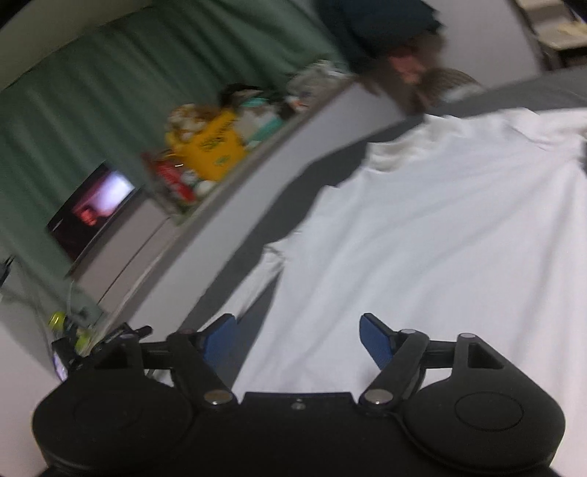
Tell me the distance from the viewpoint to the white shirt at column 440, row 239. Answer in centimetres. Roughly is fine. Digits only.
26
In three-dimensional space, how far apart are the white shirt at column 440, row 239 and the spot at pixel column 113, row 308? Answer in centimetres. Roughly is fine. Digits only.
64
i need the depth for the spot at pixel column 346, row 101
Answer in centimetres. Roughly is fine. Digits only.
111
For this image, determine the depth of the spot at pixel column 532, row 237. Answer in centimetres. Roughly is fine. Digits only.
18
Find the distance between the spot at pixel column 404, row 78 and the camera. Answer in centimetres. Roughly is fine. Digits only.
108
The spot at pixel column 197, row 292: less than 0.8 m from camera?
yes
